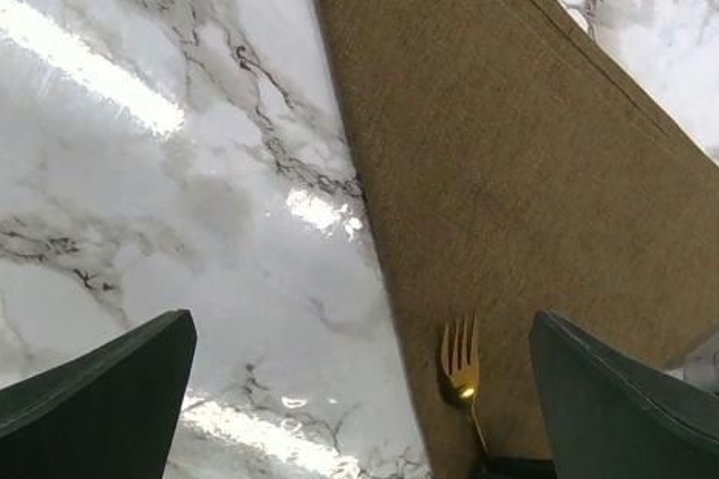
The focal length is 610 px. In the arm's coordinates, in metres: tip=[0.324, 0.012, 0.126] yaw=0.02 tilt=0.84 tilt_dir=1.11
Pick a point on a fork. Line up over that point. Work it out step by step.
Fork: at (460, 345)
Where the gripper would land: (248, 261)
Gap right in the image ~ 0.100 m
Gap up in the image ~ -0.050 m
Image right, in the arm's axes = (cos(yaw), sin(yaw)) = (cos(0.02), sin(0.02)) = (1.000, 0.020)
Image up, in the arm's axes = (-sin(yaw), cos(yaw)) = (-0.020, 1.000)
Move = gap right * image right + gap up * image up = 0.100 * (1.000, 0.020) + (-0.050) * (-0.020, 1.000) = (0.101, -0.048) m
Target = tip + move = (0.324, 0.012) + (0.101, -0.048) = (0.425, -0.036) m
Length of the move = sqrt(0.101**2 + (-0.048)**2) = 0.112 m
Lined up before moving (within 0.02 m)? 0.112 >= 0.02, so no
